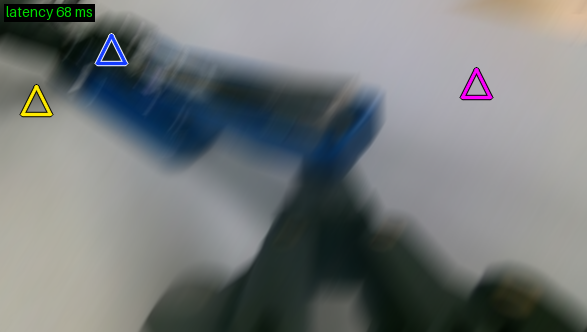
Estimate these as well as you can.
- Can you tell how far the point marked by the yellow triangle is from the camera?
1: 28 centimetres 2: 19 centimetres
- 2
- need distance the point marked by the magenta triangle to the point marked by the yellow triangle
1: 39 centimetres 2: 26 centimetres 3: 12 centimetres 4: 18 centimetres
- 2
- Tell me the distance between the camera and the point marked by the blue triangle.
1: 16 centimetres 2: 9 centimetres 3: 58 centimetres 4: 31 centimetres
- 1
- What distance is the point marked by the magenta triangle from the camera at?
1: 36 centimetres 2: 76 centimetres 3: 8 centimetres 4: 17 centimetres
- 4
